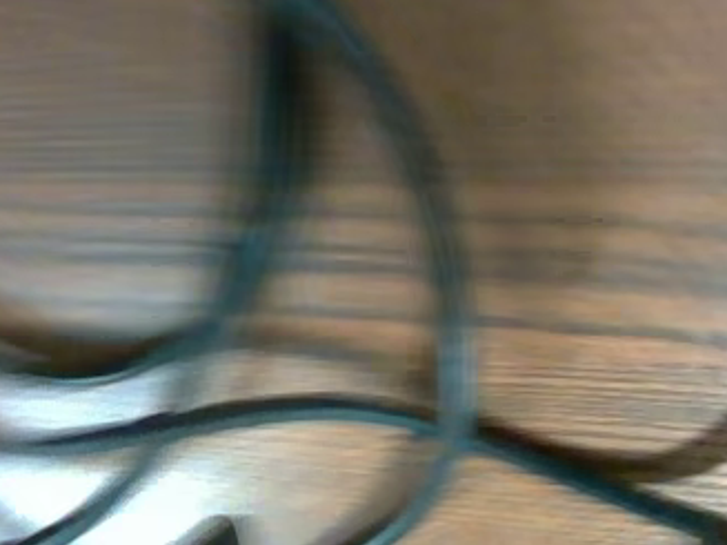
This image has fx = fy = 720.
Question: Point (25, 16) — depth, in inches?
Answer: 6.5in

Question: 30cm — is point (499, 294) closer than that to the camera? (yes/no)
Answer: yes

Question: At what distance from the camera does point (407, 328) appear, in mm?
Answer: 147mm

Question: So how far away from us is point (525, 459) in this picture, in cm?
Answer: 14.3cm

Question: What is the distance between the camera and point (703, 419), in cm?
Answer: 12.8cm

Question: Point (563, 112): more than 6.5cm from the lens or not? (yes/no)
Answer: yes

